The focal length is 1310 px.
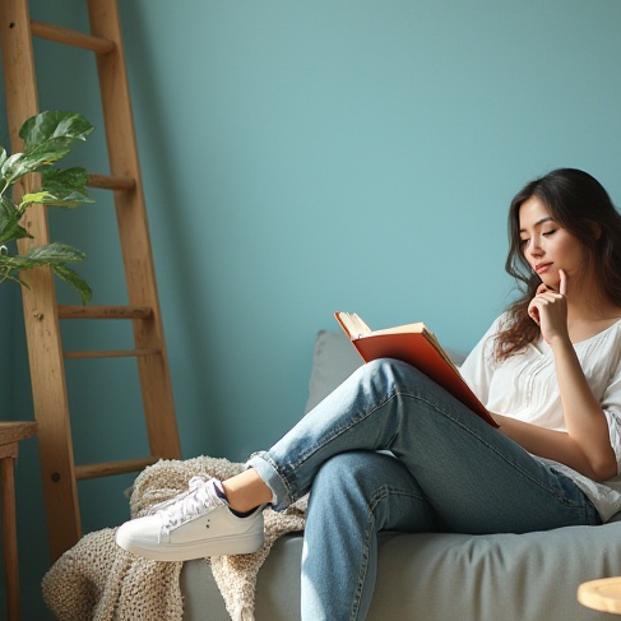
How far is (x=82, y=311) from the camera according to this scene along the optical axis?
2919mm

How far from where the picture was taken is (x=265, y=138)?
3231 mm

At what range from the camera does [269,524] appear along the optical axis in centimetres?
246

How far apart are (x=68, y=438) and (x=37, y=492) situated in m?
0.41

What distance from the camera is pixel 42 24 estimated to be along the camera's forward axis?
10.00 ft

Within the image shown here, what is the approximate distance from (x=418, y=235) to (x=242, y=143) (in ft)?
1.62

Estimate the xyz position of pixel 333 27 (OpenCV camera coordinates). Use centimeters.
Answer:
(6, -70, 321)

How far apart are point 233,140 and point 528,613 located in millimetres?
1441

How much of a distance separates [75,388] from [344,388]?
112 centimetres

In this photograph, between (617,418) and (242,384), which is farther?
(242,384)

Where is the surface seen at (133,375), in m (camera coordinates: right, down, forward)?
(-0.44, 0.16, 3.28)

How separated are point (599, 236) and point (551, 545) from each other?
742mm

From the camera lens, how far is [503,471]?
7.90ft

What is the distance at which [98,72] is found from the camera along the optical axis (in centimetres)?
325

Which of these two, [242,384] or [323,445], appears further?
[242,384]

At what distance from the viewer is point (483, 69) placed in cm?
317

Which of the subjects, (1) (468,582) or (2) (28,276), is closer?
(1) (468,582)

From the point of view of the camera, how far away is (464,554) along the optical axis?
2.38m

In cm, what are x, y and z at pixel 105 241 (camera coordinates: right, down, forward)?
(-52, -17, 330)

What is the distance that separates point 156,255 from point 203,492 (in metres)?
1.03

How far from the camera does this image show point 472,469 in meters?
2.40
